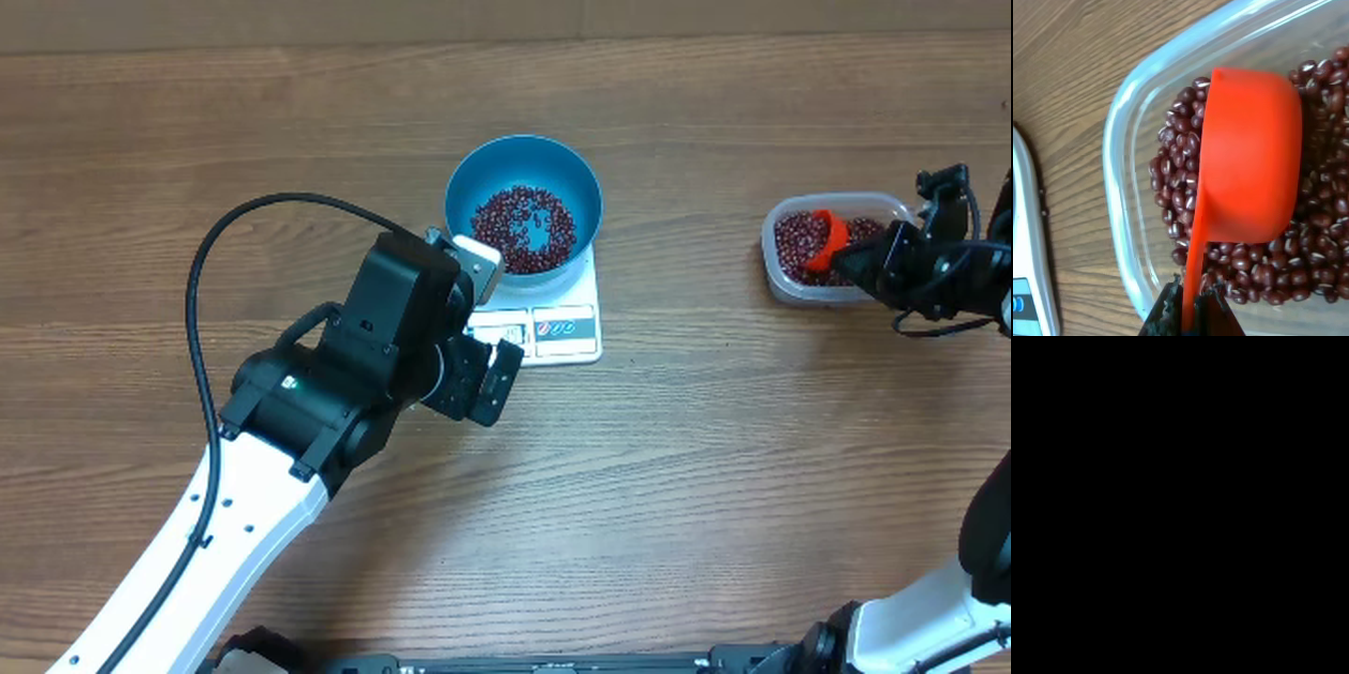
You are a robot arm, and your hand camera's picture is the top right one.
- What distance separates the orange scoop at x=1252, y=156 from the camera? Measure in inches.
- 3.9 inches
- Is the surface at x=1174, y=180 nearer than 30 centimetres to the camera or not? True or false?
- true
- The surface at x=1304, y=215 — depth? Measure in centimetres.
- 13.8 centimetres
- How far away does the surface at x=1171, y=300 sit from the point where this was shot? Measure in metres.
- 0.080 metres
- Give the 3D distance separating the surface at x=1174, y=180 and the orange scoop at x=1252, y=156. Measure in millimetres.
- 56 millimetres
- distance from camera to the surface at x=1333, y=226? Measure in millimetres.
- 131 millimetres
